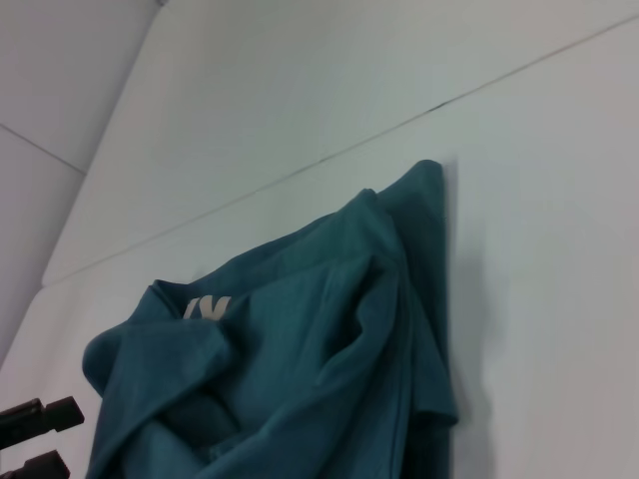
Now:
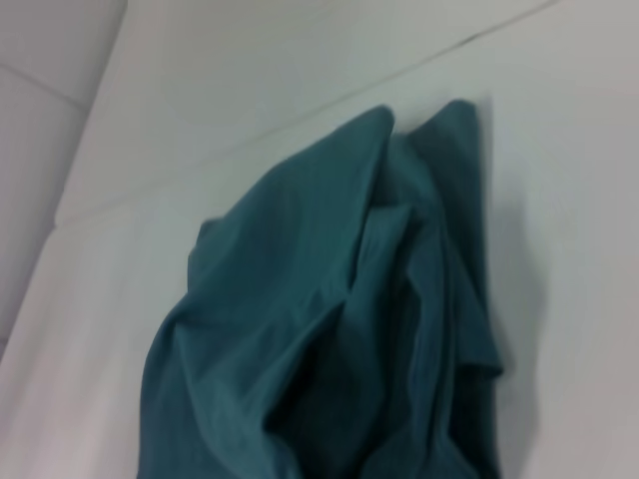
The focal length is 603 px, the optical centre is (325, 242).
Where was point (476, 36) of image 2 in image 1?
[445, 104]
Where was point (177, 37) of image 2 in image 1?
[174, 106]
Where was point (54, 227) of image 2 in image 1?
[40, 285]
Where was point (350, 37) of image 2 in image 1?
[332, 106]
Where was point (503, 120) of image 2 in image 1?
[467, 179]
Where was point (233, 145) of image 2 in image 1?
[217, 204]
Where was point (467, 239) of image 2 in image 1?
[430, 291]
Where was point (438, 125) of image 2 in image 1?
[407, 184]
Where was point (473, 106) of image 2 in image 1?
[440, 166]
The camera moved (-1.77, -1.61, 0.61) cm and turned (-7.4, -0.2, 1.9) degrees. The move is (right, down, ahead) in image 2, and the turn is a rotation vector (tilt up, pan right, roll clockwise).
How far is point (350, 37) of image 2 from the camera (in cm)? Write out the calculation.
In image 1: (332, 106)
Lens distortion: small
With the camera's turn undone = (332, 106) rotated by (7.4, 0.2, -1.9) degrees = (328, 21)
Parallax in x = 328 - 350 = -22 px
Pixels from centre = 328 - 325 = 3 px
Depth = (focal length * move right - pixels from centre * move ahead) / parallax = (603 * (-1.77) - 3 * 0.61) / (-22) = (-1067.31 - 1.83) / (-22) = -1069.14 / (-22) = 48.6 cm
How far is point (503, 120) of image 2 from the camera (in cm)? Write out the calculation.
In image 1: (467, 179)
Lens distortion: small
With the camera's turn undone = (467, 179) rotated by (7.4, 0.2, -1.9) degrees = (469, 94)
Parallax in x = 469 - 503 = -34 px
Pixels from centre = 469 - 325 = 144 px
Depth = (focal length * move right - pixels from centre * move ahead) / parallax = (603 * (-1.77) - 144 * 0.61) / (-34) = (-1067.31 - 87.84) / (-34) = -1155.15 / (-34) = 34.0 cm
